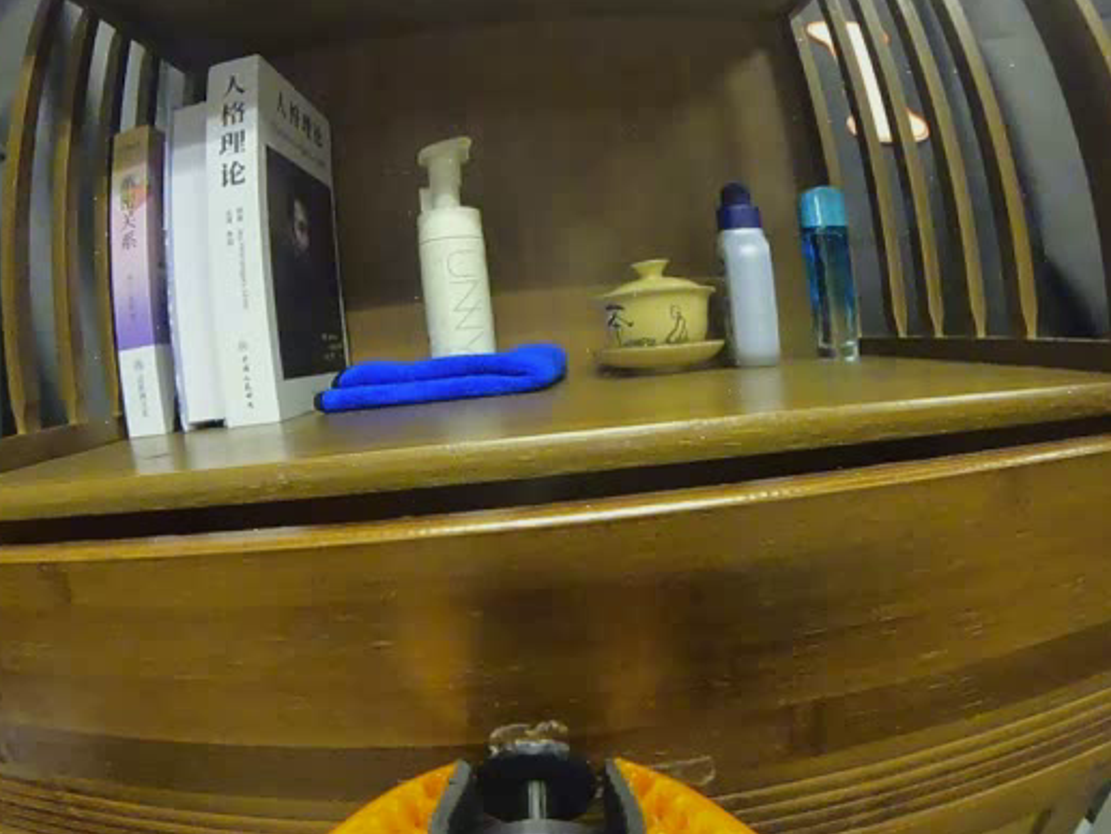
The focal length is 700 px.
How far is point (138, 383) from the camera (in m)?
0.397
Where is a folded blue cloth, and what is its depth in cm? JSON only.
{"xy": [443, 377], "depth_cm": 40.0}
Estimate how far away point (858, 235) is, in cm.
46.9
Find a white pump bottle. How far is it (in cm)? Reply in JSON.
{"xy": [454, 263], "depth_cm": 42.9}
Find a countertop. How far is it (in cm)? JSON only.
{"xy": [645, 430], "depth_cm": 20.7}
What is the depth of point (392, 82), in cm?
48.9
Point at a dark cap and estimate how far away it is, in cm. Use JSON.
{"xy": [740, 209], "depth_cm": 41.4}
